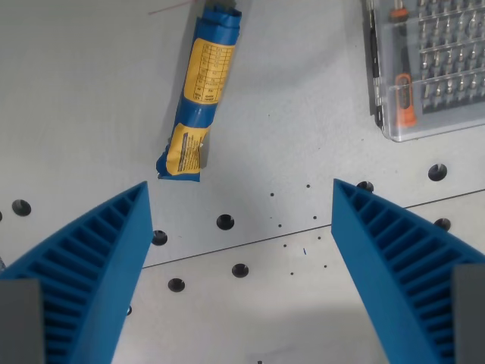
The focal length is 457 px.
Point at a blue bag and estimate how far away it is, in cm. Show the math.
Pixel: (200, 91)
Edge pixels: (184, 86), (221, 96)
Size in pixels = √((221 − 184)² + (96 − 86)²) = 38 px
Actual size ≈ 3.1 cm
Depth = focal length × actual size ÷ size in pixels = 457 × 3.1 ÷ 38 = 37.3 cm
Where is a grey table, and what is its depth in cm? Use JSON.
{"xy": [76, 98], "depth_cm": 40.5}
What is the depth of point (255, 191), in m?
0.451
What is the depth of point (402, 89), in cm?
39.1
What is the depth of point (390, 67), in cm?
38.5
